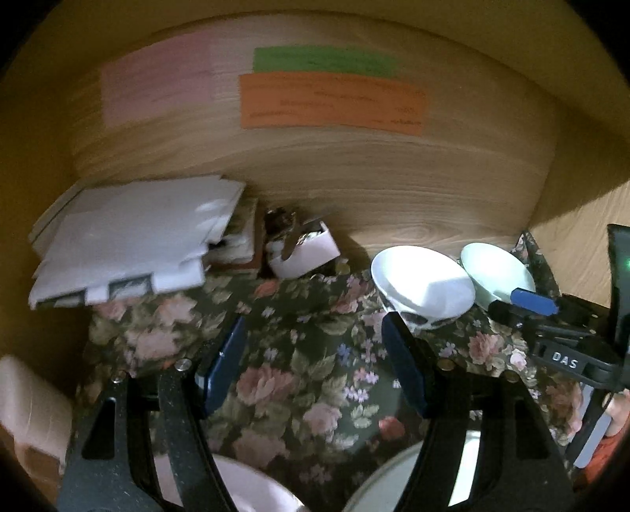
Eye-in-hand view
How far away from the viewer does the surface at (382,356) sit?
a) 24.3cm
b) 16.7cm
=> a
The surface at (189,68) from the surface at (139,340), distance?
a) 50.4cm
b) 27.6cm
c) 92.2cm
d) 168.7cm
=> b
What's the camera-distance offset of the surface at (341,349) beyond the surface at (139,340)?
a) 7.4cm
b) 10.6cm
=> a
